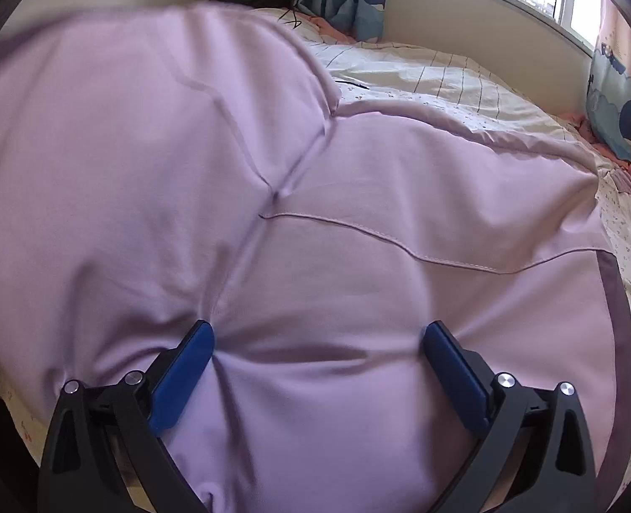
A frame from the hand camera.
d_depth(the bed @ (444, 79), point (311, 273))	13 in
est. distance point (434, 285) to the bed @ (444, 79)	23 in
point-to-point distance point (242, 445)–point (443, 431)	3 in
depth to point (443, 431)	3 in
front-most of point (242, 445), point (464, 216)	point (242, 445)
point (140, 350) → point (464, 216) length	7 in
point (140, 350) depth (from camera)	4 in
camera range to point (403, 408)	4 in
